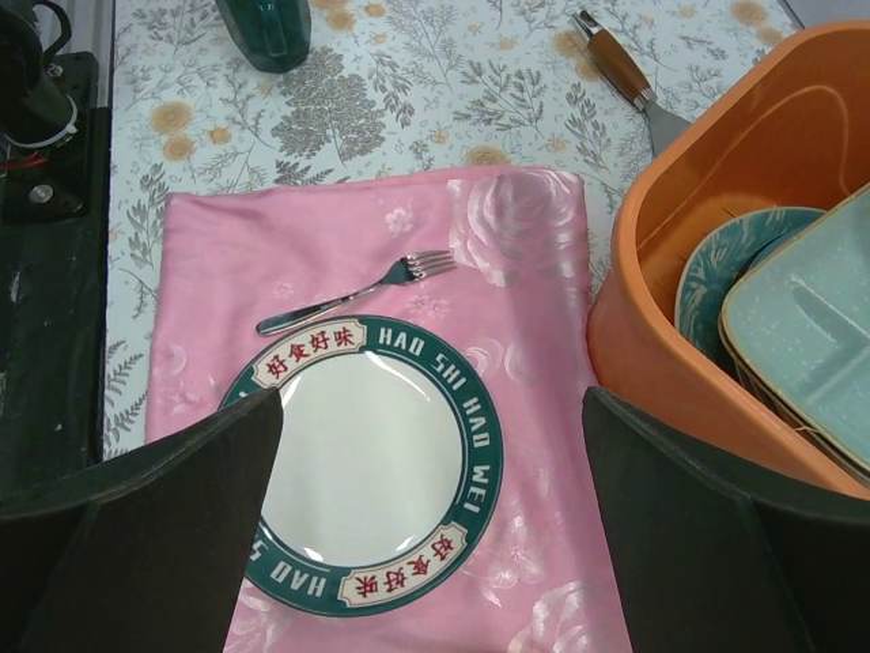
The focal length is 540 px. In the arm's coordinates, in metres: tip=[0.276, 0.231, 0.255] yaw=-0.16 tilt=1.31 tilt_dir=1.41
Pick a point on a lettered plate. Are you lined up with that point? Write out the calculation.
Lettered plate: at (382, 495)
Going straight down, the gripper lands at: (427, 507)
Gap right in the image ≈ -0.031 m
Gap up in the image ≈ 0.007 m
Image right, in the arm's axes = (cos(yaw), sin(yaw)) = (cos(-0.16), sin(-0.16)) = (0.987, -0.159)
Image up, in the arm's axes = (-sin(yaw), cos(yaw)) = (0.159, 0.987)
Move = gap right * image right + gap up * image up = -0.031 * (0.987, -0.159) + 0.007 * (0.159, 0.987) = (-0.029, 0.012) m
Goal = tip + move = (0.276, 0.231) + (-0.029, 0.012) = (0.247, 0.243) m
Distance to move = sqrt((-0.029)^2 + 0.012^2) = 0.031 m
Lined up (within 0.02 m)? 0.031 >= 0.02, so no
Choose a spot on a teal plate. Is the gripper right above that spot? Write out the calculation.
Teal plate: at (721, 257)
Going straight down, the gripper lands at: (427, 507)
Gap right in the image ≈ 0.208 m
Gap up in the image ≈ 0.166 m
Image right, in the arm's axes = (cos(yaw), sin(yaw)) = (cos(-0.16), sin(-0.16)) = (0.987, -0.159)
Image up, in the arm's axes = (-sin(yaw), cos(yaw)) = (0.159, 0.987)
Move = gap right * image right + gap up * image up = 0.208 * (0.987, -0.159) + 0.166 * (0.159, 0.987) = (0.232, 0.131) m
Goal = tip + move = (0.276, 0.231) + (0.232, 0.131) = (0.508, 0.362) m
Distance to move = sqrt(0.232^2 + 0.131^2) = 0.266 m
Lined up (within 0.02 m)? 0.266 >= 0.02, so no
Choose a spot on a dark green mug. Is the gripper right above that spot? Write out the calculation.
Dark green mug: at (269, 30)
Going straight down, the gripper lands at: (427, 507)
Gap right in the image ≈ -0.145 m
Gap up in the image ≈ 0.388 m
Image right, in the arm's axes = (cos(yaw), sin(yaw)) = (cos(-0.16), sin(-0.16)) = (0.987, -0.159)
Image up, in the arm's axes = (-sin(yaw), cos(yaw)) = (0.159, 0.987)
Move = gap right * image right + gap up * image up = -0.145 * (0.987, -0.159) + 0.388 * (0.159, 0.987) = (-0.081, 0.406) m
Goal = tip + move = (0.276, 0.231) + (-0.081, 0.406) = (0.195, 0.637) m
Distance to move = sqrt((-0.081)^2 + 0.406^2) = 0.414 m
Lined up (within 0.02 m)? 0.414 >= 0.02, so no
